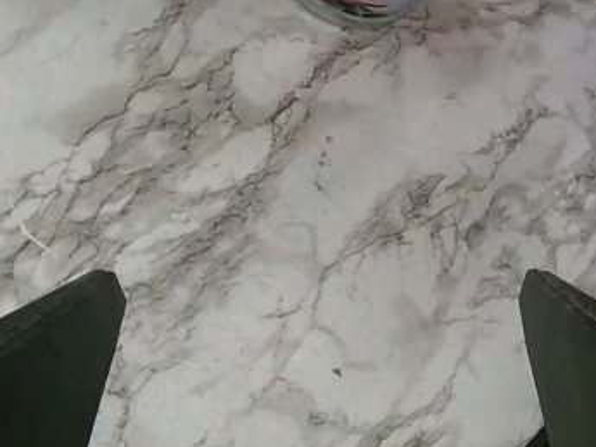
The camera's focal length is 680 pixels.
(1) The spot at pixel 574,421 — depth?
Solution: Approximately 11.4 centimetres
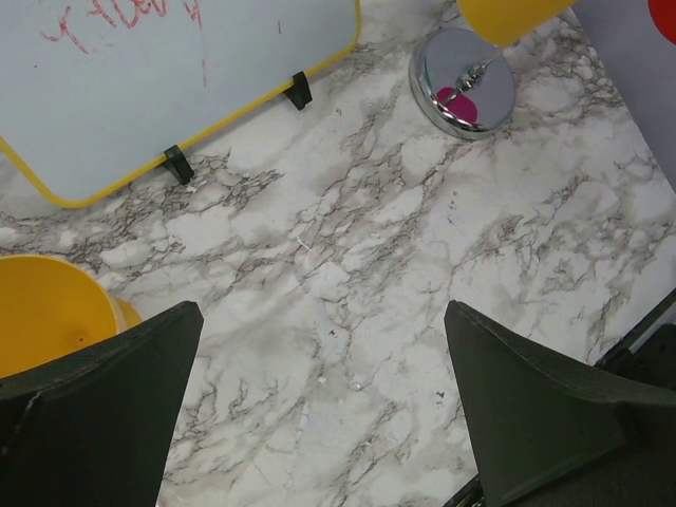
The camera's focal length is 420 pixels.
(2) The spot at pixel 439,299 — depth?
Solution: Approximately 46.2 centimetres
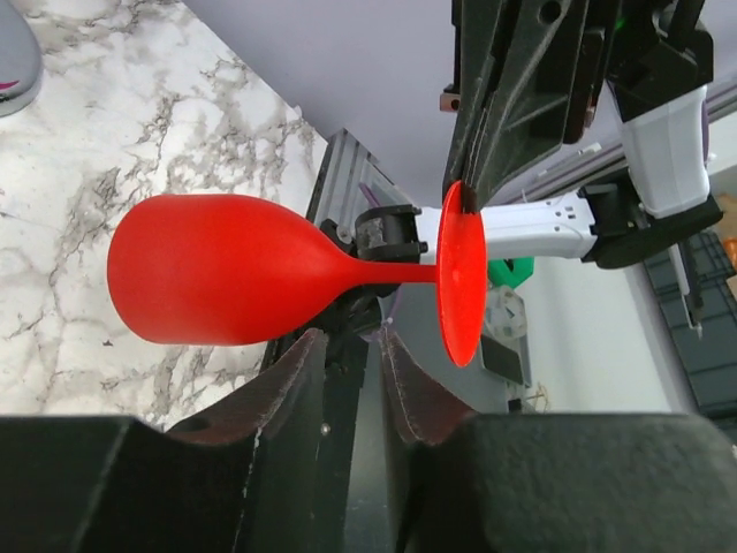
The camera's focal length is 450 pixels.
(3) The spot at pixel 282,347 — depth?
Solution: Approximately 49.5 centimetres
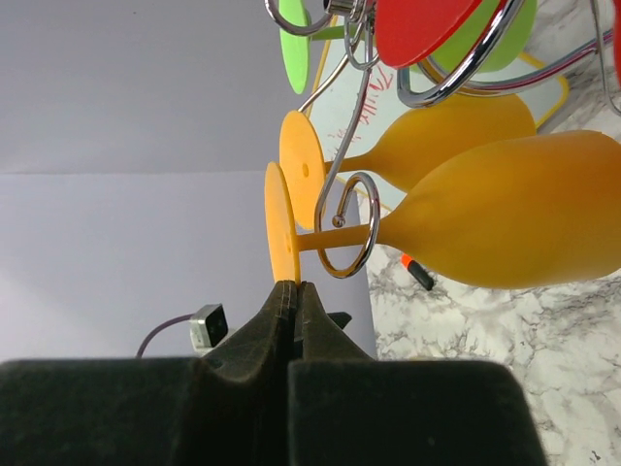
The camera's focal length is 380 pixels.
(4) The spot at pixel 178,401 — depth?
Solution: Approximately 3.1 centimetres
